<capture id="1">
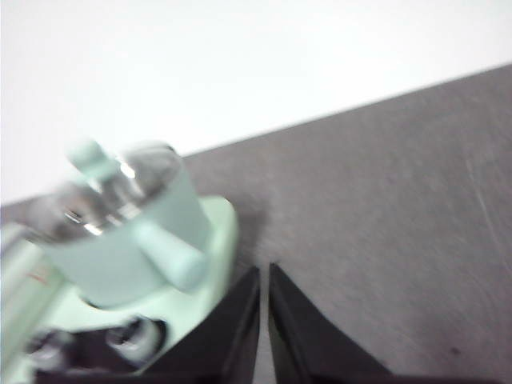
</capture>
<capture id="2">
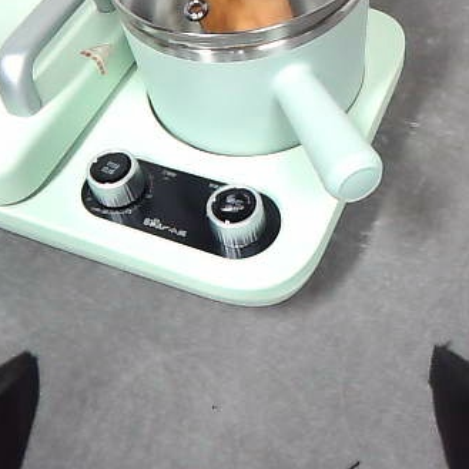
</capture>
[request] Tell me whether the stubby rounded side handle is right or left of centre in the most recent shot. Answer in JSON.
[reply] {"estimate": "right"}
